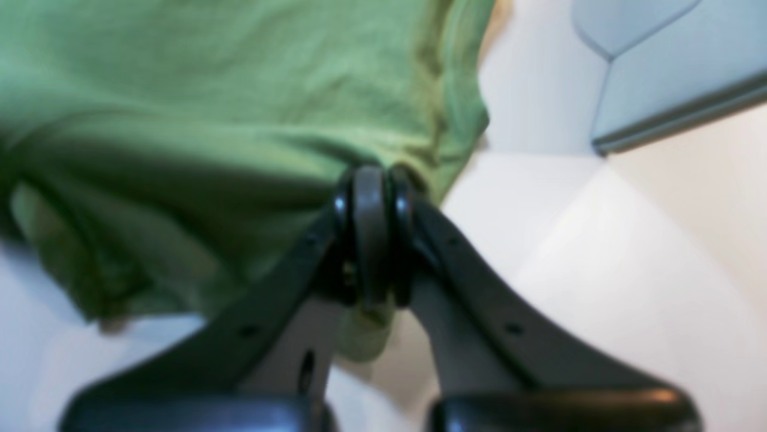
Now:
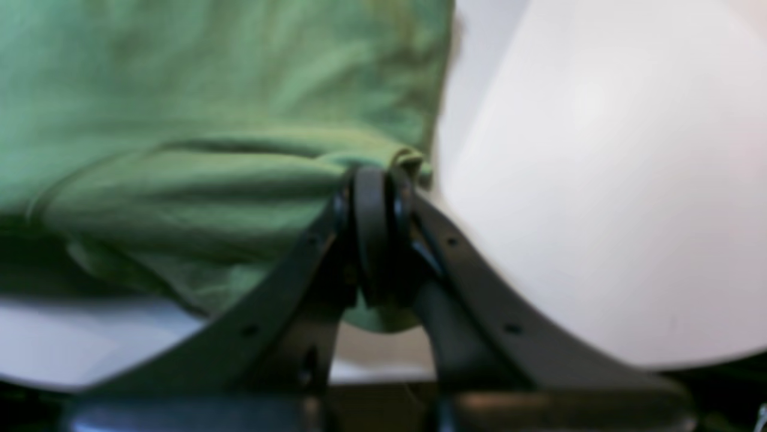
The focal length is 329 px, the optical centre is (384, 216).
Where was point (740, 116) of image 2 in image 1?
[698, 383]
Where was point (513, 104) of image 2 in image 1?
hidden
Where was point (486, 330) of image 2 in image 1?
on the gripper
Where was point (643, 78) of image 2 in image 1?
[631, 325]
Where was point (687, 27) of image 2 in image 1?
[679, 284]
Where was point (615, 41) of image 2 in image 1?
[619, 281]
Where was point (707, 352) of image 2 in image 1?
out of view
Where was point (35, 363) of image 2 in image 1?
out of view
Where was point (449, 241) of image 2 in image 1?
on the gripper
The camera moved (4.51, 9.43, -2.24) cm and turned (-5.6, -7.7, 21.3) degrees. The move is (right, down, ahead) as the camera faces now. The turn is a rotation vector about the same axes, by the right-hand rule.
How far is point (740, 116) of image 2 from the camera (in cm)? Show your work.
Same point in image 1: (698, 383)
Lens distortion: too large to triangulate
Depth ≈ 29.1 cm
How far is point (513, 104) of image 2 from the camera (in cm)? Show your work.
Same point in image 1: hidden, so can't triangulate
Depth ≈ 25.1 cm
